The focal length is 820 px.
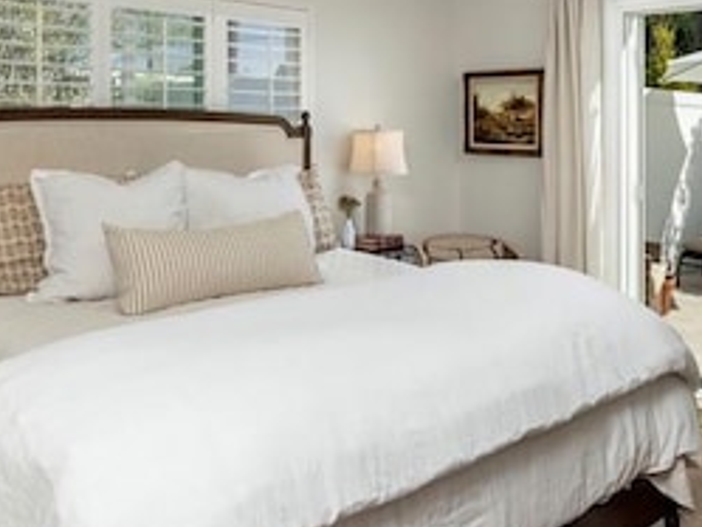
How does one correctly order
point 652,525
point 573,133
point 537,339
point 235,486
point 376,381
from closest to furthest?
point 235,486 → point 376,381 → point 537,339 → point 652,525 → point 573,133

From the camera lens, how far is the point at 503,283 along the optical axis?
250 centimetres

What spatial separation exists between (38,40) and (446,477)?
2.65 m

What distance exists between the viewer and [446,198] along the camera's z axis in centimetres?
535

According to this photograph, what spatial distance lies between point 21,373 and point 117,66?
88.7 inches

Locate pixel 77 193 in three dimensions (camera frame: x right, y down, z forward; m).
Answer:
(-1.00, -0.26, 3.04)

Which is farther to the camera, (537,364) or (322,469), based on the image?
(537,364)

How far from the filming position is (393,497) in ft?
5.62

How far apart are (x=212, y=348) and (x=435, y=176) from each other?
355cm

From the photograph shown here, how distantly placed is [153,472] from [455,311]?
103 cm

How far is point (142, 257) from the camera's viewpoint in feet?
9.10

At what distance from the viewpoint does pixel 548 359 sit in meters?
2.12

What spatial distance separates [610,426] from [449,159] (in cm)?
319

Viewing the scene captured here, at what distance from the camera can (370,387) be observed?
1.80m

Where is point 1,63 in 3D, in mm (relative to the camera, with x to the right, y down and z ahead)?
(-1434, -832, 3412)

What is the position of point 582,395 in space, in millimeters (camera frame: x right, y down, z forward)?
(617, 348, 2151)

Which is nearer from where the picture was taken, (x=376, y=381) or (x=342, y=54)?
(x=376, y=381)

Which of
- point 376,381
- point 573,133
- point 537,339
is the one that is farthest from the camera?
point 573,133

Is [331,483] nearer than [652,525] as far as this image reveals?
Yes

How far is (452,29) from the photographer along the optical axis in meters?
5.24

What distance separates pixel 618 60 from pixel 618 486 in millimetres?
2796

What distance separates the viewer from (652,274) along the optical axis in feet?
16.5

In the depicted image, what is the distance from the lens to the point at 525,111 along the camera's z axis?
488 centimetres
